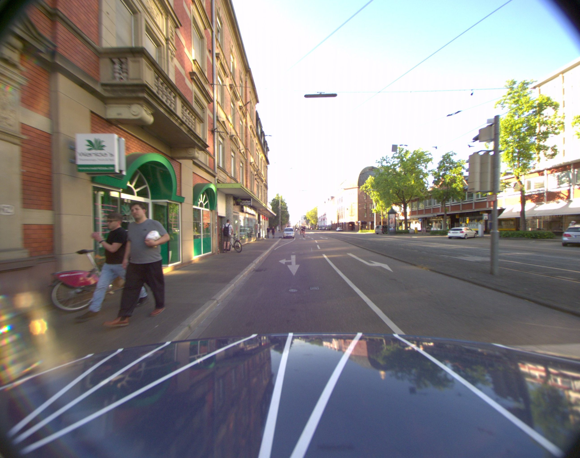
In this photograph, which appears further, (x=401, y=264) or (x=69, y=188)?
(x=401, y=264)

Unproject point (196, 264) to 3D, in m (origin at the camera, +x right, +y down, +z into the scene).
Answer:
(-4.12, 1.44, 8.85)

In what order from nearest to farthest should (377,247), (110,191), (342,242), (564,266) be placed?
(110,191) → (564,266) → (377,247) → (342,242)

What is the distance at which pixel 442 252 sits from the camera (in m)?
12.1

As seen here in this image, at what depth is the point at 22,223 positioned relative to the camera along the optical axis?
3254 mm

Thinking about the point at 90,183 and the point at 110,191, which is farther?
the point at 110,191

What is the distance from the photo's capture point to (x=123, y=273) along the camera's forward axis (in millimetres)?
3158

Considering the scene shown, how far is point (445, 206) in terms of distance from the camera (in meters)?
33.1

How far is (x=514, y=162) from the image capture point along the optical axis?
847 inches

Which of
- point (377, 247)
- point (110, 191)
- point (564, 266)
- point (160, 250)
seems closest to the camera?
point (160, 250)

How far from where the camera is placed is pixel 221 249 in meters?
13.0

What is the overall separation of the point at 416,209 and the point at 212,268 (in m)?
50.6

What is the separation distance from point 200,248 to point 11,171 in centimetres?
664

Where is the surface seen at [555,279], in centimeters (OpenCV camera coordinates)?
(774, 140, 595)

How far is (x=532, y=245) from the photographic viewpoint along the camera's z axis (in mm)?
18112

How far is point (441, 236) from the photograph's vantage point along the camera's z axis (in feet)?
105

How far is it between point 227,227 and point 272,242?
10573mm

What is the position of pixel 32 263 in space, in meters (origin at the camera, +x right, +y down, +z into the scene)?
(-4.32, 0.54, 3.41)

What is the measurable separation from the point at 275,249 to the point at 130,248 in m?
13.0

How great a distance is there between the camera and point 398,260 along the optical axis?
373 inches

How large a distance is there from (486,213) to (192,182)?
4253 centimetres

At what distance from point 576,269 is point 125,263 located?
44.5ft

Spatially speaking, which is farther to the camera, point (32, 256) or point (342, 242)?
point (342, 242)
